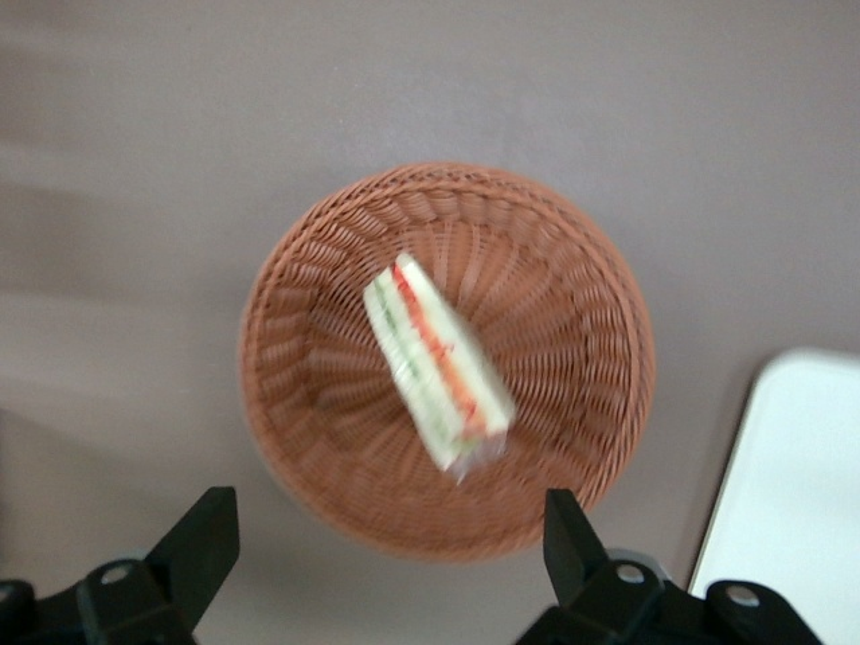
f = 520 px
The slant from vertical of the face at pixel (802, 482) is 90 deg.
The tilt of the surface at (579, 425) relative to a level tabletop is 55 deg.
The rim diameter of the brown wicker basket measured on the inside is 27 cm.
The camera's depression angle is 79 deg.
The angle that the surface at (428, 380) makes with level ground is 41 deg.
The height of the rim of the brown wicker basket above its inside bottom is 5 cm.
